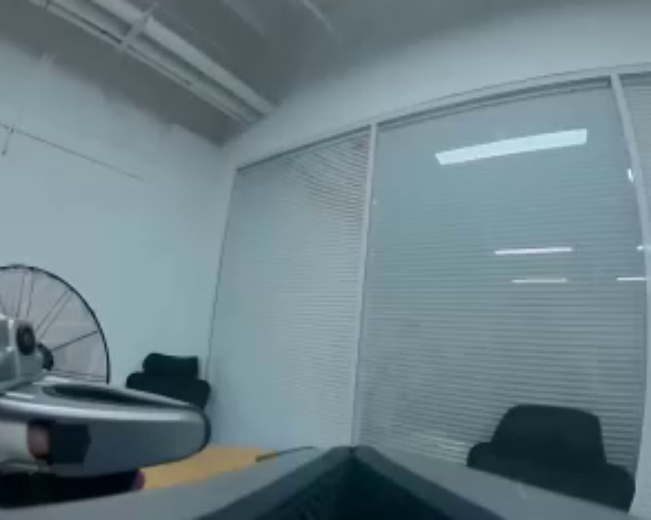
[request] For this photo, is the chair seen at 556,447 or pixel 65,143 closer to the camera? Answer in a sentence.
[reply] In the depth comparison of the chair seen at 556,447 and pixel 65,143, the closer one is the chair seen at 556,447.
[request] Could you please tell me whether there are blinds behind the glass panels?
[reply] Yes, there are blinds.
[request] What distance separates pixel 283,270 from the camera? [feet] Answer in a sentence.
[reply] Measured from the camera, pixel 283,270 is 5.8 feet away.
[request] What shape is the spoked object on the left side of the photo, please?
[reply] It is round, like a wheel, though part of it is cut off or hidden.
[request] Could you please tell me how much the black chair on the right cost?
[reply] I'm sorry, but I can't tell the chair's price from a photo.
